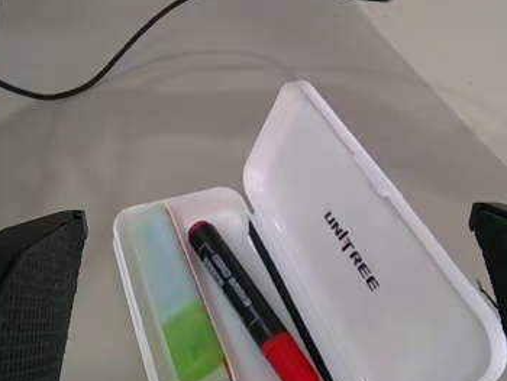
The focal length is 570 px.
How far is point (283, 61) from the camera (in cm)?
52.4
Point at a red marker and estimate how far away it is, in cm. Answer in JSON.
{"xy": [274, 339], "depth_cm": 29.8}
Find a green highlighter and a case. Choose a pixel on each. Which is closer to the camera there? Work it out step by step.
Green highlighter: pixel (193, 345), depth ≈ 30.0 cm
Case: pixel (412, 346), depth ≈ 24.3 cm
Compare the depths: 24.3 < 30.0
Closer: case
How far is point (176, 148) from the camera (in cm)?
42.9
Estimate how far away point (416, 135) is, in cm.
45.5
